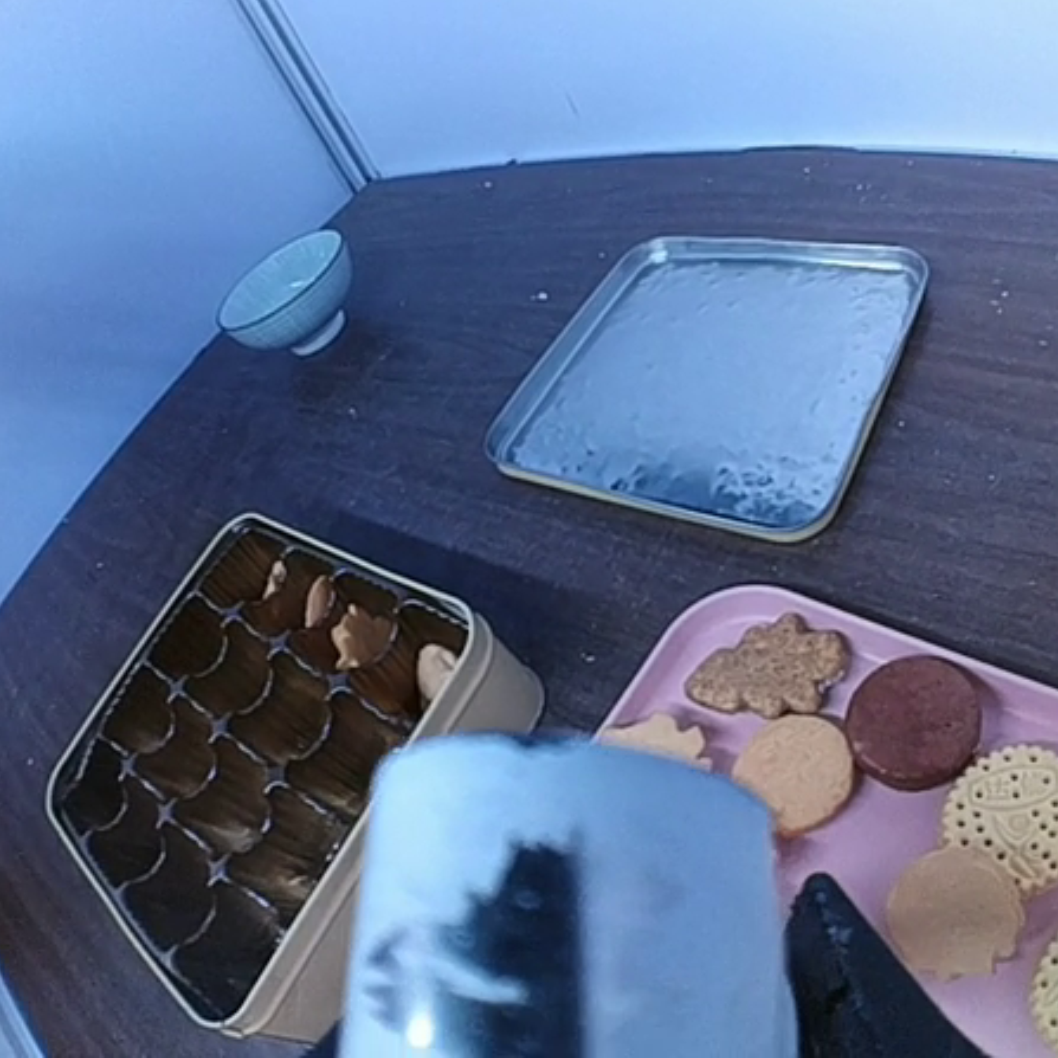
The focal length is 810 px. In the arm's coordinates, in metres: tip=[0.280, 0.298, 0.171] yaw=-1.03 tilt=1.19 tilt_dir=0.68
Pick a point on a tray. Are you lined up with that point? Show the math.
Tray: pixel (713, 384)
Spot straight below the gripper: (826, 1007)
Error right in the picture ≈ -0.013 m
Error up in the picture ≈ 0.277 m
Picture right, in the arm's axes = (cos(yaw), sin(yaw)) = (cos(-1.03), sin(-1.03)) = (0.515, -0.857)
Picture up, in the arm's axes = (-sin(yaw), cos(yaw)) = (0.857, 0.515)
Move = error right · picture right + error up · picture up = -0.013 · (0.515, -0.857) + 0.277 · (0.857, 0.515) = (0.231, 0.154) m
Goal = tip + move = (0.280, 0.298) + (0.231, 0.154) = (0.511, 0.452) m
Length of the move = √(0.231² + 0.154²) = 0.278 m
Lined up (within 0.02 m)? 0.278 ≥ 0.02, so no
